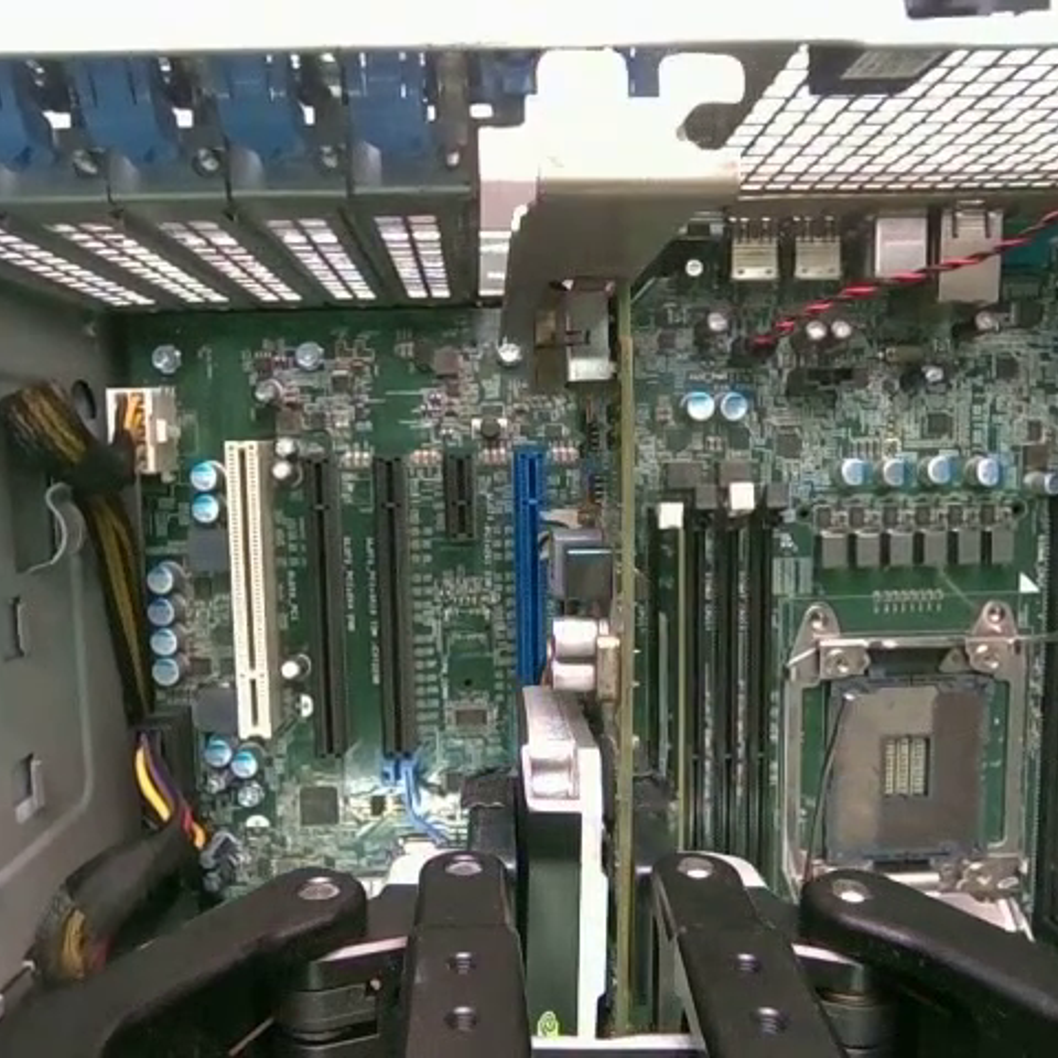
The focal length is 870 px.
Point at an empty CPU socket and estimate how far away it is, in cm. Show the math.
Position in the image: (904, 759)
Edges: (785, 745), (1026, 745)
Size in pixels = 1026 - 785 = 241 px
Actual size ≈ 7.7 cm
Distance = focal length · actual size / size in pixels = 870 · 7.7 / 241 = 27.8 cm
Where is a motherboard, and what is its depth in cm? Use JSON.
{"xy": [358, 400], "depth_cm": 25.6}
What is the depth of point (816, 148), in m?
0.19
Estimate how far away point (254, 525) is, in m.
0.24
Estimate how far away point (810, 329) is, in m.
0.24
